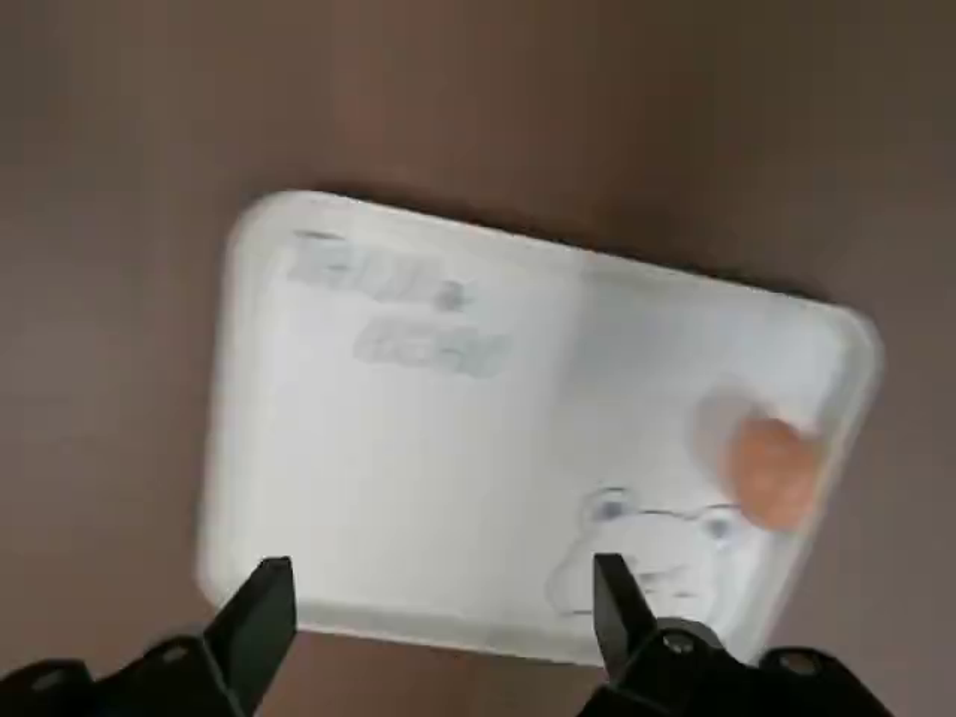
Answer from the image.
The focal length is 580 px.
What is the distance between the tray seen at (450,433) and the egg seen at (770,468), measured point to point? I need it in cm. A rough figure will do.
roughly 16 centimetres
